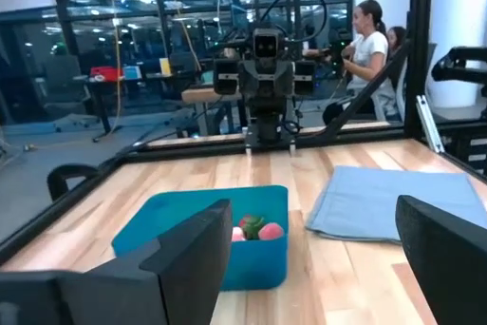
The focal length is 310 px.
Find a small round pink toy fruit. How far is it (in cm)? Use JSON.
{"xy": [273, 226], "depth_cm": 38.7}
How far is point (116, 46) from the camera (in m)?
3.922
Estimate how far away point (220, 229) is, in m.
0.091
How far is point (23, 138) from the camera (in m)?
4.136
